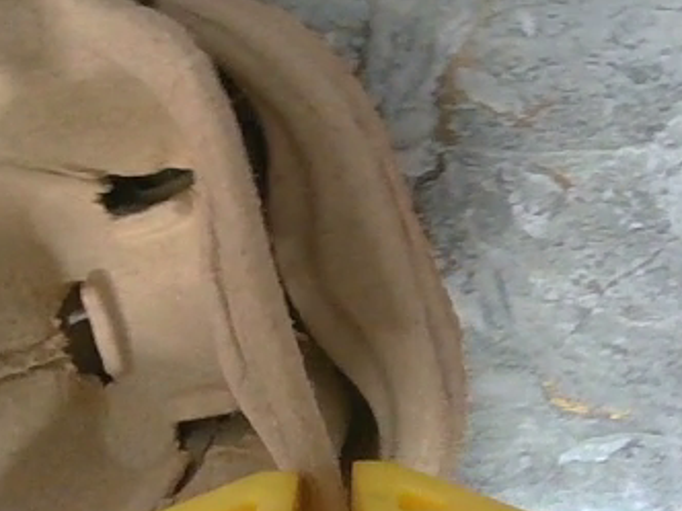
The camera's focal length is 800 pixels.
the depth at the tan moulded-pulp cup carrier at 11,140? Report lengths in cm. Approximately 12.4 centimeters.
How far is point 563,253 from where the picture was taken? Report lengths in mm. Approximately 157 millimeters.
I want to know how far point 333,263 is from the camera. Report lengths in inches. Approximately 4.5 inches.
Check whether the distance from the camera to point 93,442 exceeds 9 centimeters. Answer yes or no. Yes.
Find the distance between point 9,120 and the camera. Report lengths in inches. Approximately 4.7 inches.
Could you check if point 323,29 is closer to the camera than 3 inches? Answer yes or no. No.
